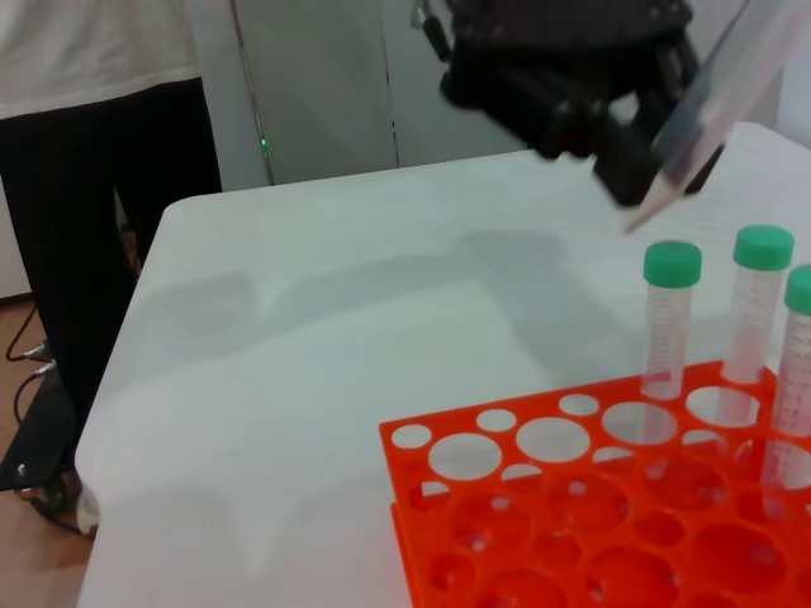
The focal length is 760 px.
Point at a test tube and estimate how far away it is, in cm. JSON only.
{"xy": [672, 262], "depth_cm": 28.8}
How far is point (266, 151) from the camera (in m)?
2.013
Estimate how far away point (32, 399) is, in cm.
194.0
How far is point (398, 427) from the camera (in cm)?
32.5
